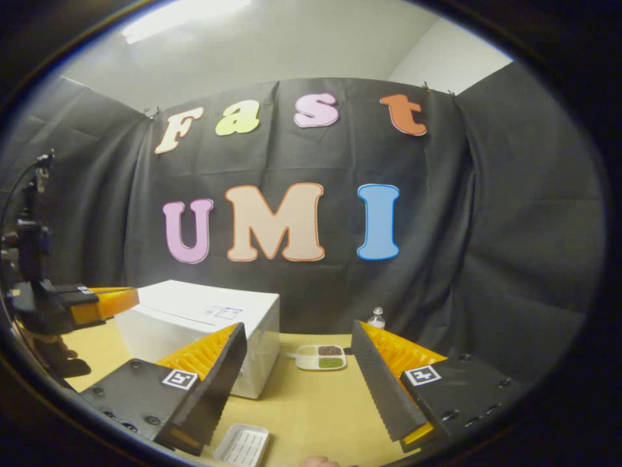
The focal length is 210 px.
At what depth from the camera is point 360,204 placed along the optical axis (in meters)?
0.75

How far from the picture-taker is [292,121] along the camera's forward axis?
77.1 cm

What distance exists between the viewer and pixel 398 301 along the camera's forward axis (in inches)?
29.72

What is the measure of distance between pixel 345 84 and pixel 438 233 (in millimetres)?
883

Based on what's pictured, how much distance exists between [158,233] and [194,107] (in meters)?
0.83

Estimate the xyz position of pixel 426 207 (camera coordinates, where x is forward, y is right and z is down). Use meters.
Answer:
(0.731, 0.458, -0.119)

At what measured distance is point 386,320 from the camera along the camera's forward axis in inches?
30.14

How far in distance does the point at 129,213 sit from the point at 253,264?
849 mm

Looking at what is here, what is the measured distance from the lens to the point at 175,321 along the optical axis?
347 millimetres

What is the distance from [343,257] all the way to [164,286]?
66.3 cm

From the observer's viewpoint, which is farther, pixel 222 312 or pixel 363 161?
pixel 363 161

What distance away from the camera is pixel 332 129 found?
755 millimetres

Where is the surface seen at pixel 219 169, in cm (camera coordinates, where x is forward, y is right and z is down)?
(79.5, -39.0, -31.6)

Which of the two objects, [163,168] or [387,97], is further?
[163,168]

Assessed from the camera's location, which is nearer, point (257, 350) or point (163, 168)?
point (257, 350)

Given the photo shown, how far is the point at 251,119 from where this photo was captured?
78.8 centimetres

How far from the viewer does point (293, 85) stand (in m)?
0.78
